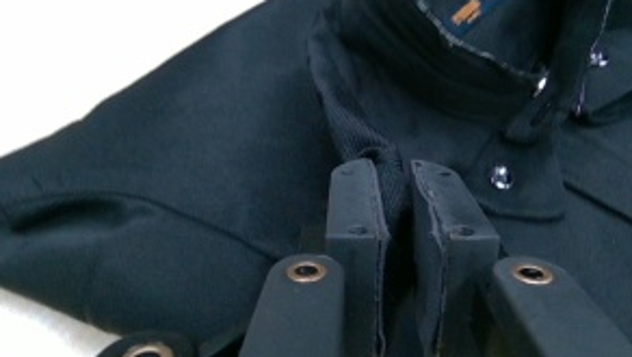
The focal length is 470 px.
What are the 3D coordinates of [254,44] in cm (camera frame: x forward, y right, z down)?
(22.4, -2.9, -6.3)

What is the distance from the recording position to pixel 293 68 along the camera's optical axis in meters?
0.216

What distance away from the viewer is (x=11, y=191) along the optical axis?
0.538ft

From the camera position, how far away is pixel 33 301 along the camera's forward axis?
160 millimetres

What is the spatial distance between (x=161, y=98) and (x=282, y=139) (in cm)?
5.5

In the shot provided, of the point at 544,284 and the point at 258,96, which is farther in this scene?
the point at 258,96

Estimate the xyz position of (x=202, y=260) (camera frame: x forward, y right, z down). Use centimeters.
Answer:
(15.8, -3.7, 2.7)

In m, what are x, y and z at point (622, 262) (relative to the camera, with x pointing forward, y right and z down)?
(0.179, 0.123, 0.034)

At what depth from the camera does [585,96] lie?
222 mm

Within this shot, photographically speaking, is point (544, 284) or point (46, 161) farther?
point (46, 161)

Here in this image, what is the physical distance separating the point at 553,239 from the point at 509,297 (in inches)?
5.34

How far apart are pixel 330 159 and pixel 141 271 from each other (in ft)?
0.261

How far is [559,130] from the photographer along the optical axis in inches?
8.54

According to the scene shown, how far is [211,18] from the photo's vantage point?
0.255 meters

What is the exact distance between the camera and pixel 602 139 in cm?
21.7

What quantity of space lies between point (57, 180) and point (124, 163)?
0.074 feet

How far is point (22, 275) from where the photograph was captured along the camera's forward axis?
0.480 feet

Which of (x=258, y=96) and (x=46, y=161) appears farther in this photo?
(x=258, y=96)

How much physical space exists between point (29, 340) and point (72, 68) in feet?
0.416

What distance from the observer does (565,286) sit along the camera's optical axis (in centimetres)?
6.6

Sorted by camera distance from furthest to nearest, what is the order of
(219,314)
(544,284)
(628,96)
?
(628,96) → (219,314) → (544,284)

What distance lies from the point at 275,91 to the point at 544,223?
126 mm

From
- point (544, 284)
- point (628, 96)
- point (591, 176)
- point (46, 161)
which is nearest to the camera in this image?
point (544, 284)
